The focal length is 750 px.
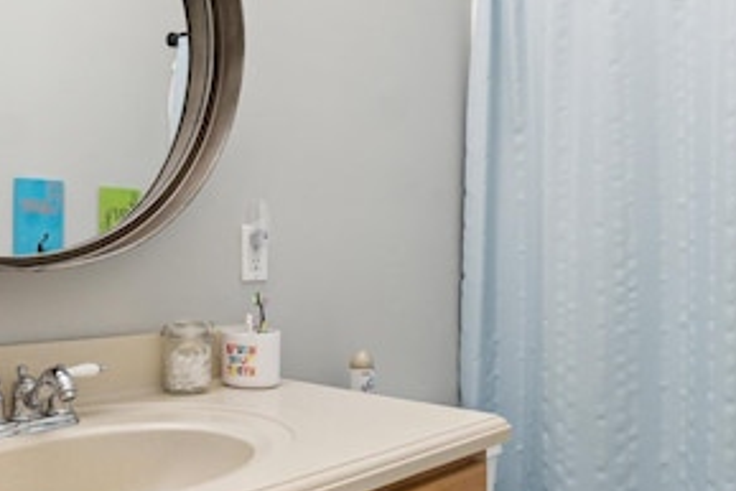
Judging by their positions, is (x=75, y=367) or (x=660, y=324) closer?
(x=75, y=367)

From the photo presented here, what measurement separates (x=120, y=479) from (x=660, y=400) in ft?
3.88

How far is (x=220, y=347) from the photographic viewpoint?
127 cm

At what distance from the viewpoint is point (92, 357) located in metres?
1.09

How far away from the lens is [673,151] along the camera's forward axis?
5.53 feet

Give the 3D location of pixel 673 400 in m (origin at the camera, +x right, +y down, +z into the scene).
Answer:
(0.63, 0.33, 1.66)

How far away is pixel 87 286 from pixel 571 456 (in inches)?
46.6

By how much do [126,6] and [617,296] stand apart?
47.2 inches

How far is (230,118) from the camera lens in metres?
1.27

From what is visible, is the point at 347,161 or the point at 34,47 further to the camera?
the point at 347,161

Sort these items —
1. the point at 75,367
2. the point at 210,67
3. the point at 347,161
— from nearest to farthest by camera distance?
the point at 75,367, the point at 210,67, the point at 347,161

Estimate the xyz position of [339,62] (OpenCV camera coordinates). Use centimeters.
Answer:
(-6, -38, 155)

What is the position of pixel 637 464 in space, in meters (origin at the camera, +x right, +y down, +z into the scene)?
(0.58, 0.48, 1.70)

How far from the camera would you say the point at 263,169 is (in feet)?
4.55

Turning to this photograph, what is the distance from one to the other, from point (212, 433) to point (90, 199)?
415 mm

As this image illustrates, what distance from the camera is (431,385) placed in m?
1.81

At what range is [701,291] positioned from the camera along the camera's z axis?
1.64 metres

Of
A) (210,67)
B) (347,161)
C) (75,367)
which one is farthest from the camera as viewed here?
(347,161)

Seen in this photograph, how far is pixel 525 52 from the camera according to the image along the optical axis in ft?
6.15

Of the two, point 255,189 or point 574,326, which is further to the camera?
point 574,326

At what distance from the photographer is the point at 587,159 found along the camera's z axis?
179cm

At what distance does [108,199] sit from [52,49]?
0.79ft

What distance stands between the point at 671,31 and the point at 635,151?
0.85 ft
